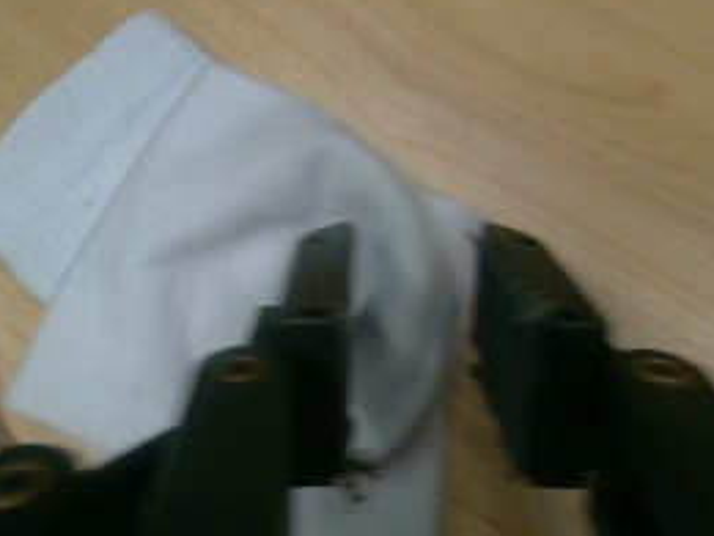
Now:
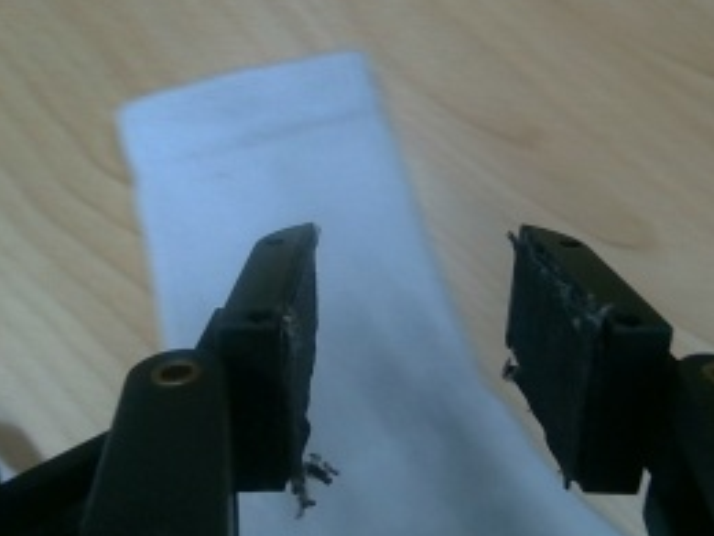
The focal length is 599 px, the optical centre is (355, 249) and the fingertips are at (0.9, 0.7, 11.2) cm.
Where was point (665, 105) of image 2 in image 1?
out of view
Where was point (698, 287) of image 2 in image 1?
out of view
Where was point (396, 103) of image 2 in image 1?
[480, 84]
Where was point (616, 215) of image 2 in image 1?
out of view
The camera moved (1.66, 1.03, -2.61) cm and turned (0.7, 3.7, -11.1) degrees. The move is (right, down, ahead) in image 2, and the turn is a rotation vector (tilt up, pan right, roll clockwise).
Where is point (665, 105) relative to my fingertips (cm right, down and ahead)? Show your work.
In image 1: out of view, so can't triangulate
Depth by eye ~ 18.1 cm
Right of the camera = (x - centre x) * depth / focal length = (665 - 355) * 18.1 / 599 = 9.4 cm
Down from the camera = (y - centre y) * depth / focal length = (105 - 249) * 18.1 / 599 = -4.4 cm
From the fingertips = (right, down, depth) - fingertips = (9.4, -4.4, 18.1) - (0.9, 0.7, 11.2) = (8.5, -5.1, 6.9) cm
Would closing now pinch that exact spot? no
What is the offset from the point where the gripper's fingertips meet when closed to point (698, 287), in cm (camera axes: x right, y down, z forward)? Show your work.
In image 1: out of view, so can't triangulate
Depth by eye ~ 16.0 cm
Right of the camera = (x - centre x) * depth / focal length = (698 - 355) * 16.0 / 599 = 9.2 cm
Down from the camera = (y - centre y) * depth / focal length = (287 - 249) * 16.0 / 599 = 1.0 cm
From the fingertips = (right, down, depth) - fingertips = (9.2, 1.0, 16.0) - (0.9, 0.7, 11.2) = (8.3, 0.3, 4.8) cm
Would closing now pinch that exact spot? no
